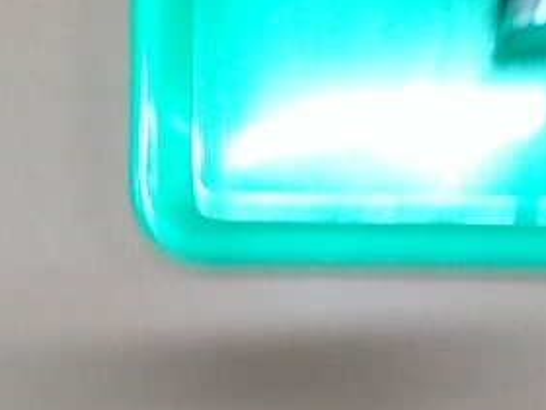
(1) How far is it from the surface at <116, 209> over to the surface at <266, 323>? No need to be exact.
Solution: Going straight from the surface at <116, 209> to the surface at <266, 323> covers 8cm.
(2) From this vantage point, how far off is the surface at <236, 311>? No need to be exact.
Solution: In this image, the depth of the surface at <236, 311> is roughly 32cm.
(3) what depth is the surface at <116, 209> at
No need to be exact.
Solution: The distance from the camera to the surface at <116, 209> is 33cm.
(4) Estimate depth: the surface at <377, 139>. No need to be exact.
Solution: In this image, the depth of the surface at <377, 139> is roughly 31cm.
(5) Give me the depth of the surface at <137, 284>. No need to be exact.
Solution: The depth at the surface at <137, 284> is 32cm.
